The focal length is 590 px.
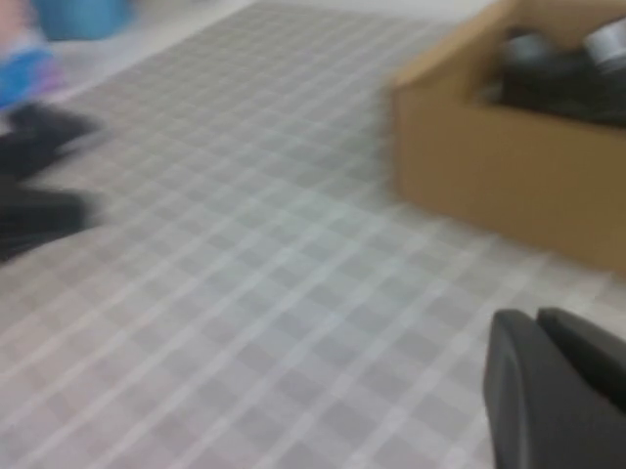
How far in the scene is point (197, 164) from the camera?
2.316 ft

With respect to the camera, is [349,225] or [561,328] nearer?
[561,328]

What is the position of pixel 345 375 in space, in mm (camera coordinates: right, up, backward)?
(30, -98, -430)

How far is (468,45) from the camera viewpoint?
56.5cm

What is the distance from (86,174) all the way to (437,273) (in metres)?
0.464

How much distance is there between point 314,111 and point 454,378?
1.447ft

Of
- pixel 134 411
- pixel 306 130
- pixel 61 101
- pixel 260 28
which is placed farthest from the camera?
pixel 260 28

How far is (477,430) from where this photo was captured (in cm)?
38.0

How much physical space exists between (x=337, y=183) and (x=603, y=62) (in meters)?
0.265

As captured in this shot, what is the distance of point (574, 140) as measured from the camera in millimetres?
408

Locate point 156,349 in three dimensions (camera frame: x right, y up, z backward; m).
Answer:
(-0.121, -0.089, -0.482)

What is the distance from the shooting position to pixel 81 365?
482 mm

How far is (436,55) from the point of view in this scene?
54.4 cm

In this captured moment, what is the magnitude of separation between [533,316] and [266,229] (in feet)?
0.873

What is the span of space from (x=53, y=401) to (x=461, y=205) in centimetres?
37.1

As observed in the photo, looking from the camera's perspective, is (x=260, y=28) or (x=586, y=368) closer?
(x=586, y=368)

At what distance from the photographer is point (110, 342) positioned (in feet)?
1.631

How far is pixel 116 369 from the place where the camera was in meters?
0.471

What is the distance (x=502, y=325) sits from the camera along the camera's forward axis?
0.111 meters

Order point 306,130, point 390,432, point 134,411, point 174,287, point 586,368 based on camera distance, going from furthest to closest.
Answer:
1. point 306,130
2. point 174,287
3. point 134,411
4. point 390,432
5. point 586,368

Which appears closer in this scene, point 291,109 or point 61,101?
point 291,109

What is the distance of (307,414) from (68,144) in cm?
53.3

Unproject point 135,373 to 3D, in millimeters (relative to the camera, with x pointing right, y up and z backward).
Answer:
(-133, -105, -465)
